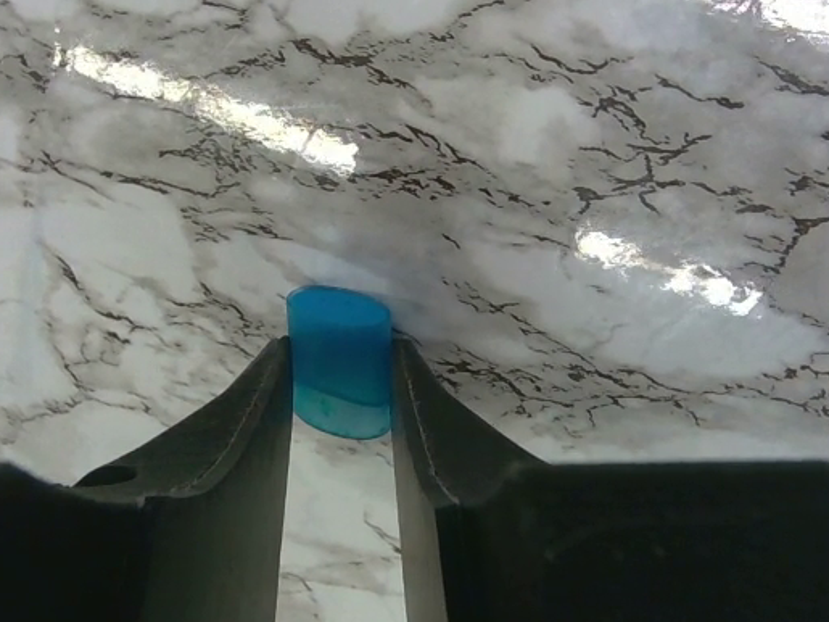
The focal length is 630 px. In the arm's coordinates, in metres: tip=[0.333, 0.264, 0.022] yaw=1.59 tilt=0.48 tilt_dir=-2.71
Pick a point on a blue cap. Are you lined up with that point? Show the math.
Blue cap: at (340, 327)
Going straight down, the gripper lands at: (342, 357)
Gap right in the picture: about 0.001 m
Gap up in the picture: about 0.012 m
Picture right, in the arm's axes = (cos(yaw), sin(yaw)) = (cos(1.59), sin(1.59)) = (-0.019, 1.000)
Picture up, in the arm's axes = (-sin(yaw), cos(yaw)) = (-1.000, -0.019)
Move = gap right * picture right + gap up * picture up = 0.001 * (-0.019, 1.000) + 0.012 * (-1.000, -0.019) = (-0.012, 0.001) m
Goal = tip + move = (0.333, 0.264) + (-0.012, 0.001) = (0.321, 0.265) m
Distance to move = sqrt((-0.012)^2 + 0.001^2) = 0.012 m
Lined up (within 0.02 m)? 0.012 < 0.02, so yes
